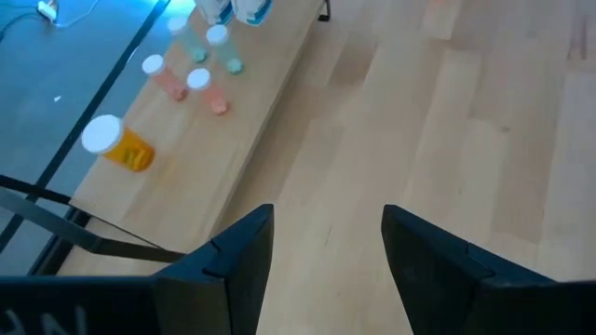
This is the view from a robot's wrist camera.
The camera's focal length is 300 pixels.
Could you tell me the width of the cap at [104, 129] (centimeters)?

4.6 centimeters

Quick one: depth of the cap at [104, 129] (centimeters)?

32.2 centimeters

